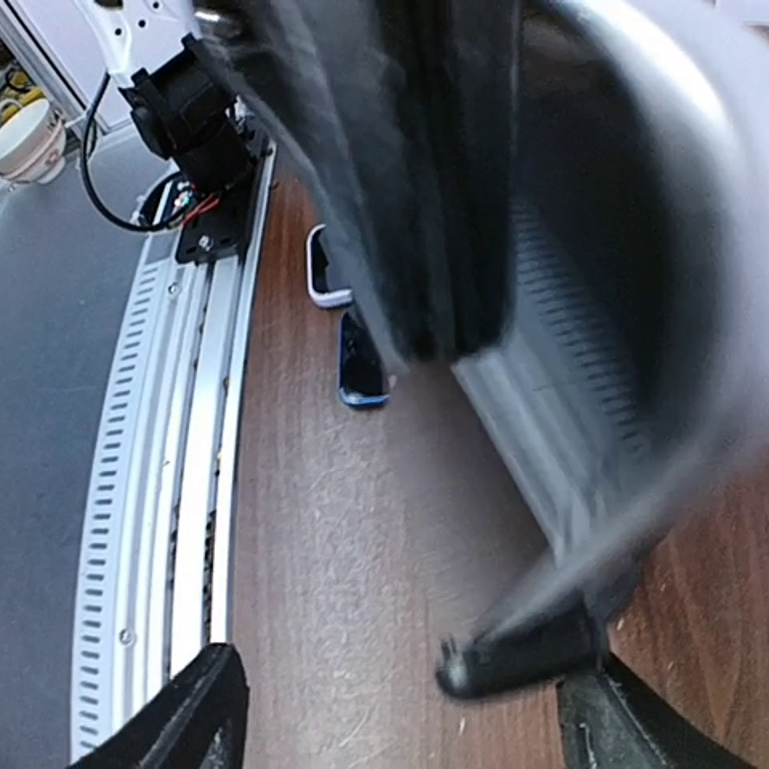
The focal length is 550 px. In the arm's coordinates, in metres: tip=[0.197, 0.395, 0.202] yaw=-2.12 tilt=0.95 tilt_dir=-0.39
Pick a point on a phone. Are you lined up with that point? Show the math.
Phone: at (361, 372)
Where the gripper would land, going straight down: (482, 662)
Offset right in the image: about -0.062 m
Offset up in the image: about 0.176 m
Image right, in the arm's axes = (cos(yaw), sin(yaw)) = (cos(-2.12), sin(-2.12)) = (-0.522, -0.853)
Image up, in the arm's axes = (-sin(yaw), cos(yaw)) = (0.853, -0.522)
Move = offset right * image right + offset up * image up = -0.062 * (-0.522, -0.853) + 0.176 * (0.853, -0.522) = (0.182, -0.039) m
New position = tip + move = (0.197, 0.395) + (0.182, -0.039) = (0.379, 0.356) m
Distance to move = sqrt(0.182^2 + (-0.039)^2) = 0.186 m
Lined up (within 0.02 m)? 0.186 >= 0.02, so no
